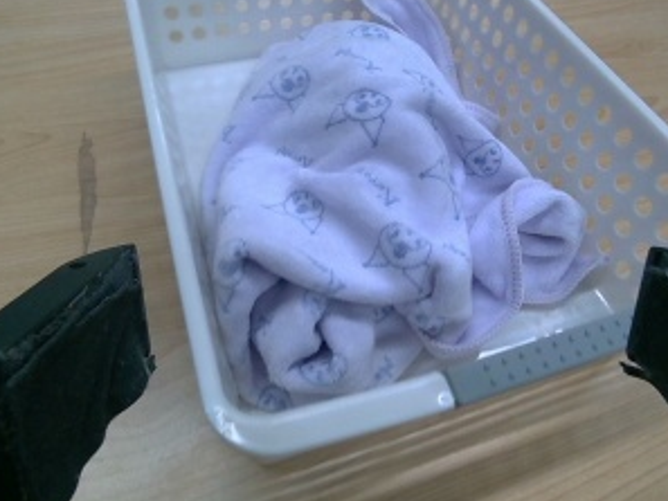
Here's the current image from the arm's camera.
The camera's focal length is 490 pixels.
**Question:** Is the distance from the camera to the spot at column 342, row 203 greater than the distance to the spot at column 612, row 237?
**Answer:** No

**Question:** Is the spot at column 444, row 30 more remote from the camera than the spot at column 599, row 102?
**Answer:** Yes

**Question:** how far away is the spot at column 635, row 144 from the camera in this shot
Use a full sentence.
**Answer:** The depth of the spot at column 635, row 144 is 9 inches.

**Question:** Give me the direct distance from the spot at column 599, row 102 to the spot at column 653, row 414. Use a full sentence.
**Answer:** distance from the spot at column 599, row 102 to the spot at column 653, row 414 is roughly 6 inches

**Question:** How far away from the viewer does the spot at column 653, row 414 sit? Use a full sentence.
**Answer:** The range from the camera to the spot at column 653, row 414 is 9 inches.

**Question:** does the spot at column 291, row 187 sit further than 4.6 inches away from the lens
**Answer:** Yes

